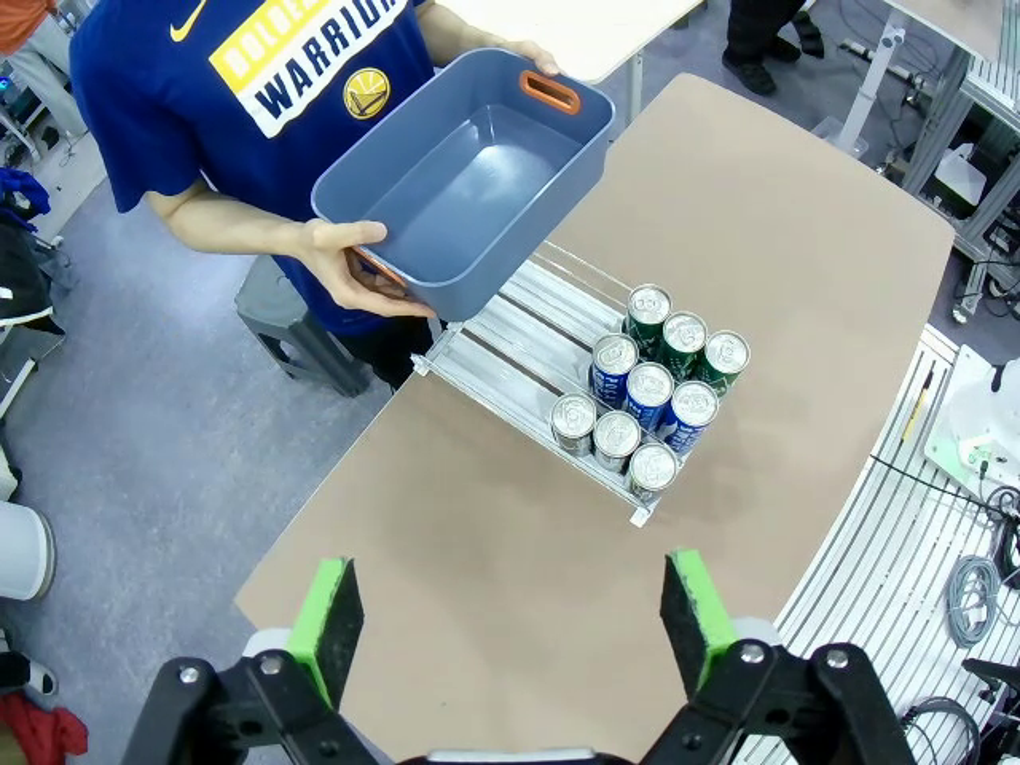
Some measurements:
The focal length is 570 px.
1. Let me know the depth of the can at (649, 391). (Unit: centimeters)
That's 60.9 cm.
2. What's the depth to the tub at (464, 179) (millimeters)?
623 mm from the camera.
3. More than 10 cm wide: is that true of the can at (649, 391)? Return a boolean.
False
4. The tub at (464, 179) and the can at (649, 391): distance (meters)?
Approximately 0.315 m.
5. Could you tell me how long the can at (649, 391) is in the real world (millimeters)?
I'd put the can at (649, 391) at 69 mm.
